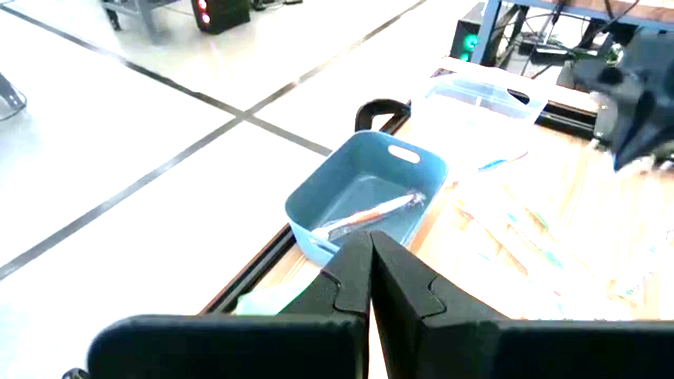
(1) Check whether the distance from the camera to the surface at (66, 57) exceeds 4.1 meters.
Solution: No
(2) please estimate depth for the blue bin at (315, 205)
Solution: 0.45 meters
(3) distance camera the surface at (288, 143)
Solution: 1.97 meters
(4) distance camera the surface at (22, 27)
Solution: 3.08 meters
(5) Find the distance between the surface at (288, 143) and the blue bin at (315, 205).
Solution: 1.57 meters
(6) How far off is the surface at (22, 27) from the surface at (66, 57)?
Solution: 0.90 meters
